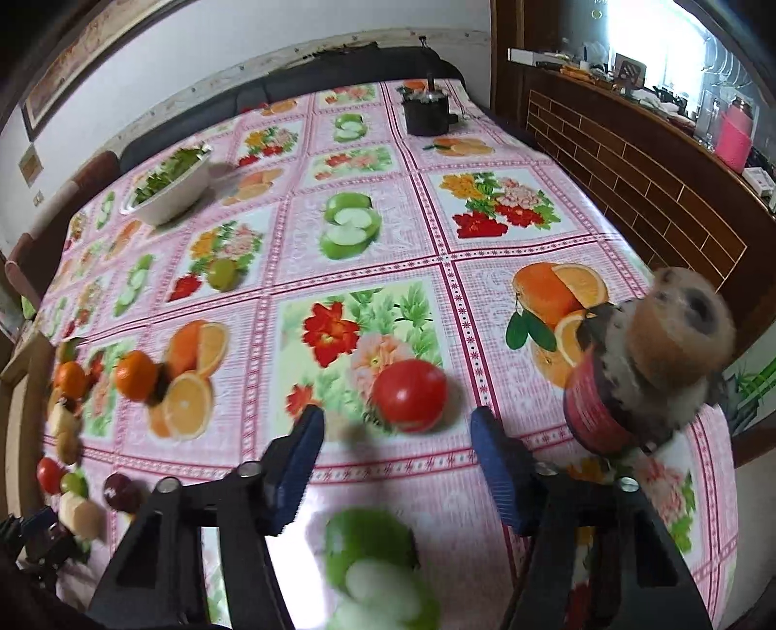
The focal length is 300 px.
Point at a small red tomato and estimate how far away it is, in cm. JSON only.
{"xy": [411, 390], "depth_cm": 11.9}
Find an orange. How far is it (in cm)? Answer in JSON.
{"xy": [187, 403], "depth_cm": 15.0}
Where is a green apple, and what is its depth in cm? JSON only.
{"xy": [357, 532], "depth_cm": 10.9}
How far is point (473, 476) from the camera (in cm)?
11.9
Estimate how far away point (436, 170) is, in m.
0.253
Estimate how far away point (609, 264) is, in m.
0.169
